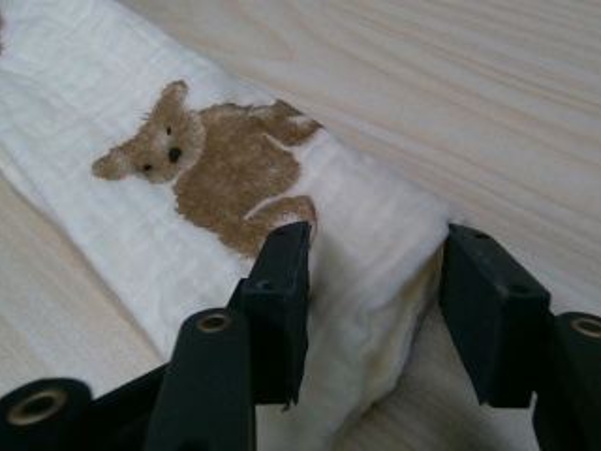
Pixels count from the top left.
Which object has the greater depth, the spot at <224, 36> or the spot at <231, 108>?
spot at <224, 36>
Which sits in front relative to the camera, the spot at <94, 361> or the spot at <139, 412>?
spot at <139, 412>
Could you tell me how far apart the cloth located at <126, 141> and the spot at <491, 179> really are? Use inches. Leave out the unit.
4.6
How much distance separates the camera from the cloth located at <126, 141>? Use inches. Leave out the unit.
5.4
